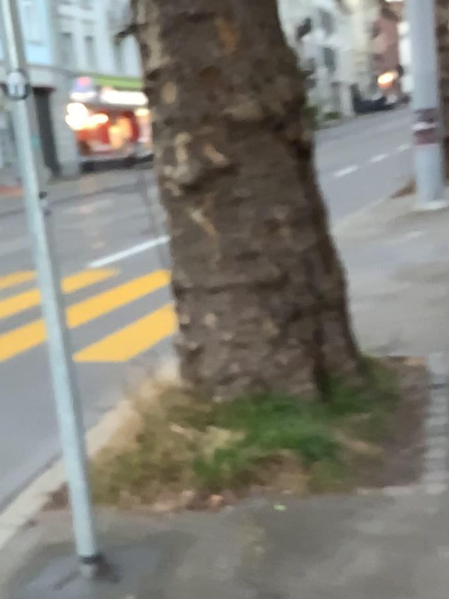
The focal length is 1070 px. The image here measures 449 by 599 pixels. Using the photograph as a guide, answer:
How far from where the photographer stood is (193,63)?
4.89 m

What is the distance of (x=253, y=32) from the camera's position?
493cm

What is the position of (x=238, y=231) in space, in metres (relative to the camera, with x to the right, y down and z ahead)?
(0.07, -0.31, 5.00)

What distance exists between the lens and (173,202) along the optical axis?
16.4ft

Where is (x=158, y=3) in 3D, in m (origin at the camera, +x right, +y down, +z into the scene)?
(-0.28, -1.30, 4.85)

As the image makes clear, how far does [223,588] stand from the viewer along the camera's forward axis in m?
3.56

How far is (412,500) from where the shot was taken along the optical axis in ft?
13.5

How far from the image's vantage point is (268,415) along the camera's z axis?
4571 millimetres

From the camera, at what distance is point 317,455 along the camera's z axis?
4546 mm

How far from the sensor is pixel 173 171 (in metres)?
4.98

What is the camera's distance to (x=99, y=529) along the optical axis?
4.26 m
